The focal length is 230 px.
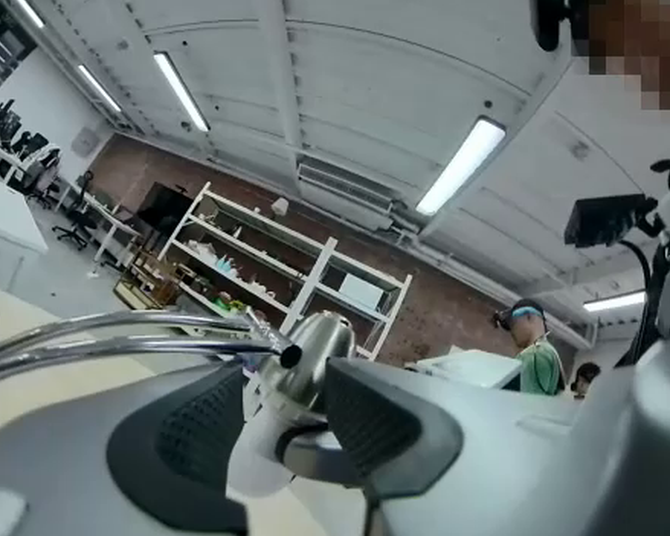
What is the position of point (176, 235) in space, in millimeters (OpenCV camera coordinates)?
(-2236, -439, 2756)

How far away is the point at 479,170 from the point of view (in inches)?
68.76

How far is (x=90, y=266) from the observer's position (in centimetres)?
216.4

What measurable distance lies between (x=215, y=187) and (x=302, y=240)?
2144 millimetres

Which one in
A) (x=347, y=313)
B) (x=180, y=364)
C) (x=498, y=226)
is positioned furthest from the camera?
(x=347, y=313)

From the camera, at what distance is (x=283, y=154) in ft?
10.27

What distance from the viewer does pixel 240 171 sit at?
3.57 meters

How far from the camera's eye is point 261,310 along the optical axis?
10.059 feet

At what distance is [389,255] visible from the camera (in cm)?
346.0

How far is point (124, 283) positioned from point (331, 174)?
311.4cm

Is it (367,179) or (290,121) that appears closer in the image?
(290,121)

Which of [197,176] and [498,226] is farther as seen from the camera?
[197,176]

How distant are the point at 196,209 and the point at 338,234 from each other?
2.19 m

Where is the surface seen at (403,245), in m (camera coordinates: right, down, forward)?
(0.984, -0.317, 3.314)

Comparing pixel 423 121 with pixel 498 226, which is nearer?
pixel 423 121

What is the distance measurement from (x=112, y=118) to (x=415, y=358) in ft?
25.17

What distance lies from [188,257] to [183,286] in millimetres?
733

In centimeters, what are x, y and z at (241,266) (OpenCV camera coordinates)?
(-135.4, -1.1, 318.5)

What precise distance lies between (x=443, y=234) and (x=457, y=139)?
163.5 cm

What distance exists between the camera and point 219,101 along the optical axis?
2.43m

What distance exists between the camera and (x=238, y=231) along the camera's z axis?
2.83 metres

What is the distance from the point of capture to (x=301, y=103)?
204.9 centimetres

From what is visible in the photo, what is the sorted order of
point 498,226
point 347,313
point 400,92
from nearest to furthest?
point 400,92 → point 498,226 → point 347,313
